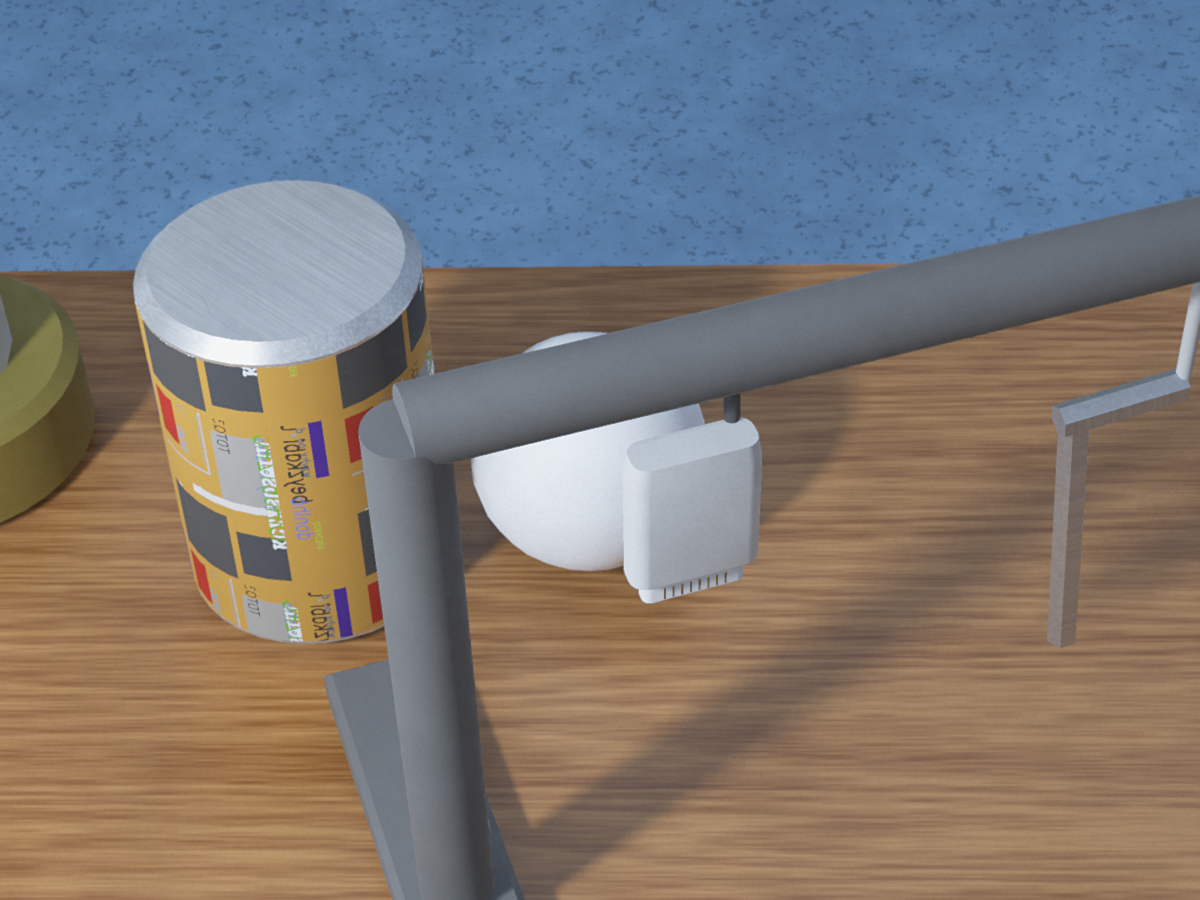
Range to the can at (280, 393)?
1. 36 centimetres
2. 58 centimetres
3. 92 centimetres
2.
what's the real distance the can at (280, 393) to the plug at (691, 508)
1. 3 centimetres
2. 6 centimetres
3. 29 centimetres
4. 13 centimetres
4.
Distance of pixel (717, 73) from the lens?
1. 33 centimetres
2. 61 centimetres
3. 203 centimetres
4. 111 centimetres
3.
What distance is the plug at (691, 508) from the camera at?
1. 74 centimetres
2. 49 centimetres
2.
